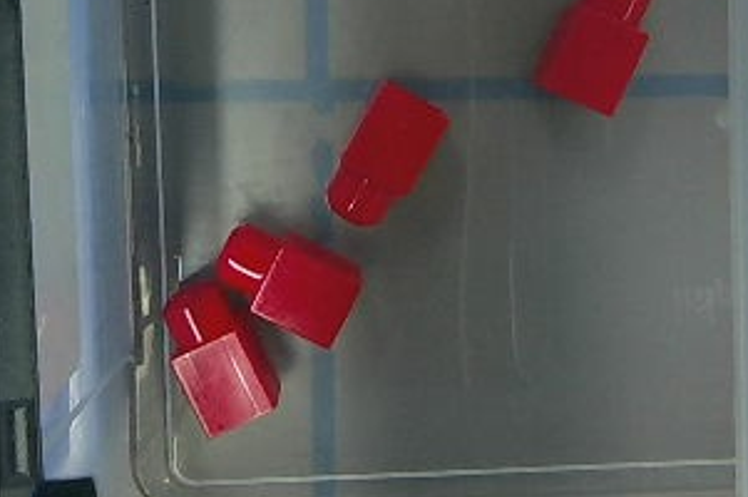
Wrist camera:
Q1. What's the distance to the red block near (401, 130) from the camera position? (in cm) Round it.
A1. Approximately 46 centimetres.

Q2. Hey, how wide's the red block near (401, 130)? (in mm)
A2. Approximately 31 millimetres.

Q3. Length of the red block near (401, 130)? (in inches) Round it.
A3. Approximately 2 inches.

